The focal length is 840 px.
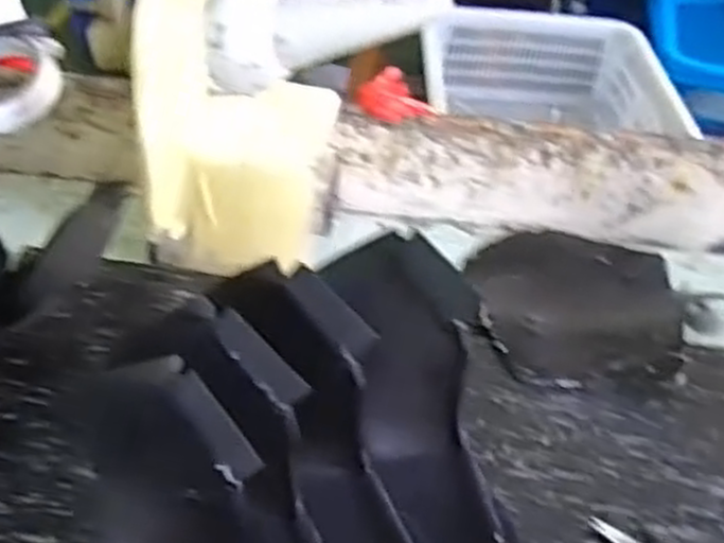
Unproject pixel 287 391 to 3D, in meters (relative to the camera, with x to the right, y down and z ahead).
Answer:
(-0.033, 0.054, 0.377)

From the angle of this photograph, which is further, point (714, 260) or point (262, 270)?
point (714, 260)

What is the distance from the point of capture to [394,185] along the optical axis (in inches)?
26.97

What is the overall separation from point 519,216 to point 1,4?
451 millimetres

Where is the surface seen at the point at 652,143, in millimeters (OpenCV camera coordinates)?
(218, -96, 635)

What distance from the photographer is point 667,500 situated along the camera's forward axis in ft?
1.61

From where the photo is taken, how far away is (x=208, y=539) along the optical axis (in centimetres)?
38.3

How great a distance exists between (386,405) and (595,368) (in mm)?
182

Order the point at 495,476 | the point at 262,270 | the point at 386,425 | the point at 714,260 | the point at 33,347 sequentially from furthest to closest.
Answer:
the point at 714,260, the point at 33,347, the point at 495,476, the point at 386,425, the point at 262,270

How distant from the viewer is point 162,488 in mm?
379

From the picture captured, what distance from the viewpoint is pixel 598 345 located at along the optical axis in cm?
55.6

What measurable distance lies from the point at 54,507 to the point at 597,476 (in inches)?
12.47

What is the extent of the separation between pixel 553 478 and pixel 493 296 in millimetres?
138

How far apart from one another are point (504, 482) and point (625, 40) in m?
1.06

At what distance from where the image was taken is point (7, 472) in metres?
0.49

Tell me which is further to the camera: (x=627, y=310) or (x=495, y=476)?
(x=627, y=310)

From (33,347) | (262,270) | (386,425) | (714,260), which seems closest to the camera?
(262,270)

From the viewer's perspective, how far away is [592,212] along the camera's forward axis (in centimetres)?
68.6

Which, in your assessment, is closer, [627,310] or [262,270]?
[262,270]

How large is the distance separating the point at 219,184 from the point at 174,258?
3.14 inches

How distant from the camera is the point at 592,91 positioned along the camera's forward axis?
4.702 feet

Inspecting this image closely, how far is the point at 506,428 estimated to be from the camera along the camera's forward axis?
0.52 meters

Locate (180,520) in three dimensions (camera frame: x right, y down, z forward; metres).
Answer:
(-0.082, 0.112, 0.380)
